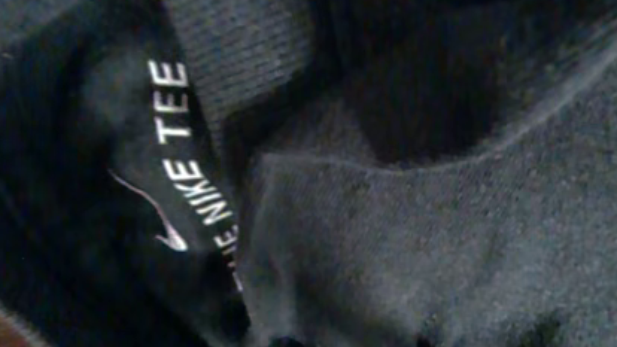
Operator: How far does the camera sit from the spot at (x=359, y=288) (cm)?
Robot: About 8.5 centimetres
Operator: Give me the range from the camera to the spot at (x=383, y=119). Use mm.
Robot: About 76 millimetres
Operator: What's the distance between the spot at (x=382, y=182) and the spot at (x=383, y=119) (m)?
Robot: About 0.012 metres
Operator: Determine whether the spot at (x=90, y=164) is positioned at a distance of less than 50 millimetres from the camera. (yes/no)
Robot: No
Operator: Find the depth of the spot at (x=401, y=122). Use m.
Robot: About 0.075 metres
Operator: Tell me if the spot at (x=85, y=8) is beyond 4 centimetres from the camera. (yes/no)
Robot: Yes
